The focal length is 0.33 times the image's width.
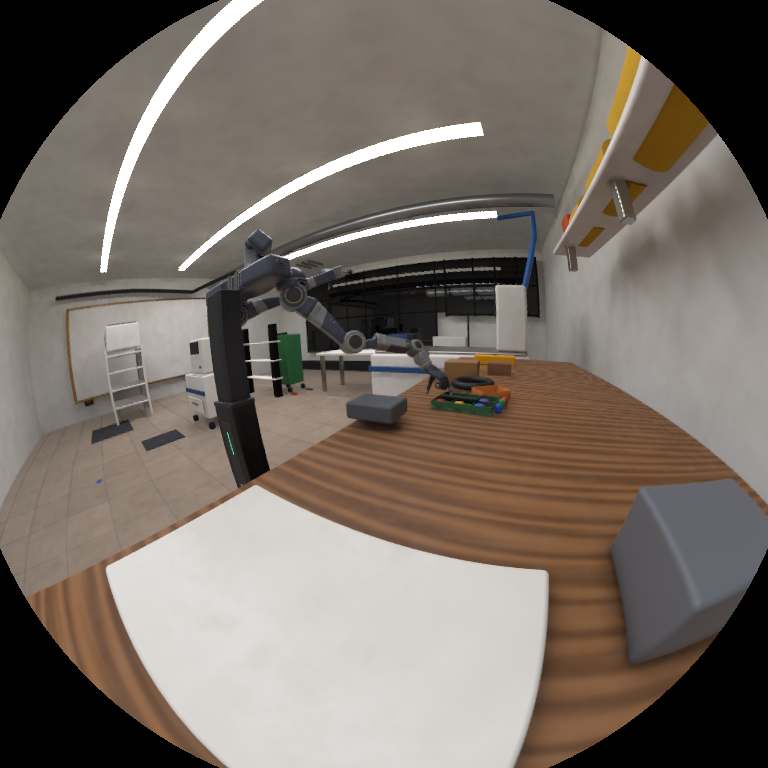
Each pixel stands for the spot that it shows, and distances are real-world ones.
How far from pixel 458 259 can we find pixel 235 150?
5908 mm

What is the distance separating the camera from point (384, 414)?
79.9 cm

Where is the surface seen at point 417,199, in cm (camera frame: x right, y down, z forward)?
(57.0, -313.8, 346.0)

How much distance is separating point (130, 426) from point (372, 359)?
4943mm

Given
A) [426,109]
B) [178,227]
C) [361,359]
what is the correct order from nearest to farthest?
[426,109] < [178,227] < [361,359]

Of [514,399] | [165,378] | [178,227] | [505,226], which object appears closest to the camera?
[514,399]

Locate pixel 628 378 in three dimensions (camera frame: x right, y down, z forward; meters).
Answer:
(2.186, -0.049, 1.494)

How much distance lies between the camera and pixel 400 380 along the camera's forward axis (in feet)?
11.421

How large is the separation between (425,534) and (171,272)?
8.310 meters

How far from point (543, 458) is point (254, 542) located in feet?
2.212

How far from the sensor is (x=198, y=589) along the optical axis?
18.3cm

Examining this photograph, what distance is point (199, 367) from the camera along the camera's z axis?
322.4 cm

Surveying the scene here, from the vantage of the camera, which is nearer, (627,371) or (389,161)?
(627,371)

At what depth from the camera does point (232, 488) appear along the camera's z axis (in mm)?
1873

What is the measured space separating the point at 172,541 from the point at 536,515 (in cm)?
63.8

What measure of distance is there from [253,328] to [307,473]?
953.2 centimetres

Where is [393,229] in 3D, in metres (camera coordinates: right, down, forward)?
(0.199, -3.240, 4.597)

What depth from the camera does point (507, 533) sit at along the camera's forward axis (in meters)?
0.337

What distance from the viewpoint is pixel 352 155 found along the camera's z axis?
2.109 metres

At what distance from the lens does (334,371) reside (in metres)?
8.512

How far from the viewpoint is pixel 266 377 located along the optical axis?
17.341ft

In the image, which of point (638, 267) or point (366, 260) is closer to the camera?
point (638, 267)

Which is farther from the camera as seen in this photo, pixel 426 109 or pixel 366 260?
pixel 366 260
